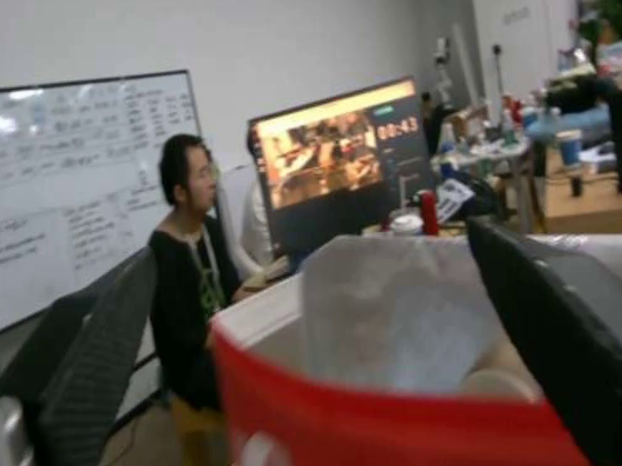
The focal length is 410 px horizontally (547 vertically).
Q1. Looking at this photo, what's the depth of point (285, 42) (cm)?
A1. Approx. 396.5 cm

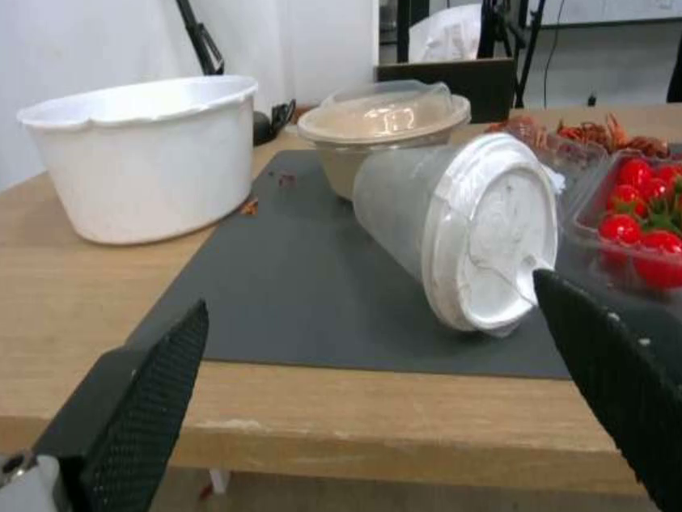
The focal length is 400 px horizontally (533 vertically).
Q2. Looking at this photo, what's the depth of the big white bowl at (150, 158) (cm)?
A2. Approx. 33.9 cm

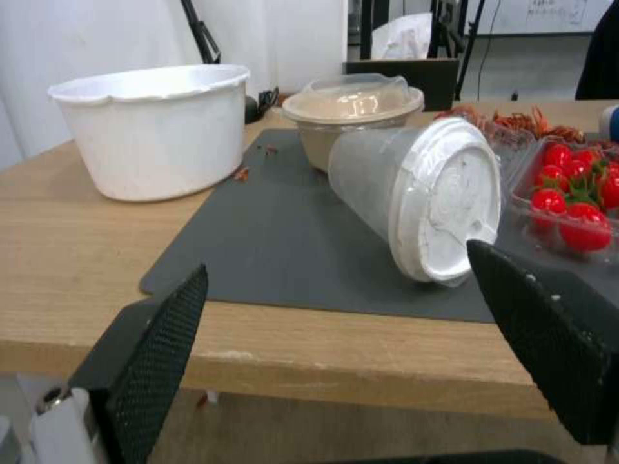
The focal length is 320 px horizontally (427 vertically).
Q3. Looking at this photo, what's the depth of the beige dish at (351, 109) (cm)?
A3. Approx. 34.6 cm

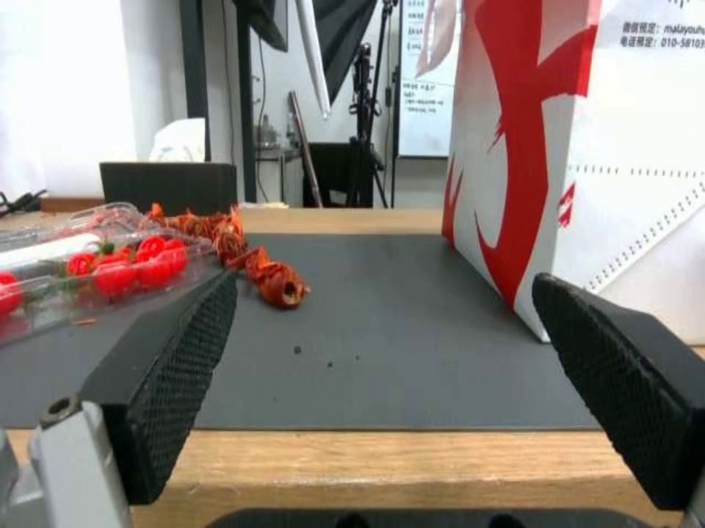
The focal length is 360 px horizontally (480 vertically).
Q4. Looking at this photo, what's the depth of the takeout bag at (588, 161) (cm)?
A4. Approx. 23.5 cm

